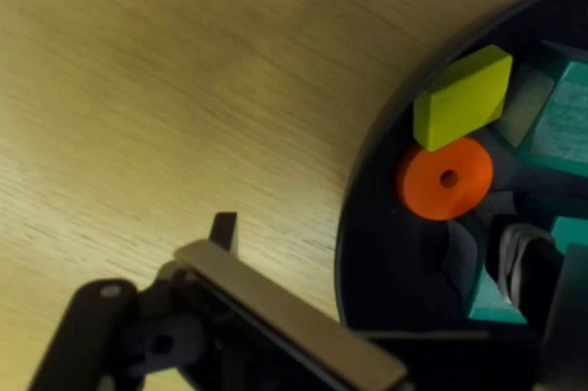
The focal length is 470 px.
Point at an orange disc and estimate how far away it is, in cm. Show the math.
Position in the image: (445, 176)
Edge pixels: (398, 190), (492, 170)
Span in pixels = sqrt((492 - 398)^2 + (190 - 170)^2) = 96 px
Actual span: about 3.7 cm
Distance = focal length * actual span / span in pixels = 470 * 3.7 / 96 = 18.1 cm
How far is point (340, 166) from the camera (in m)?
0.20
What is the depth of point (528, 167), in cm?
19.0
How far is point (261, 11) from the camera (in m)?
0.17
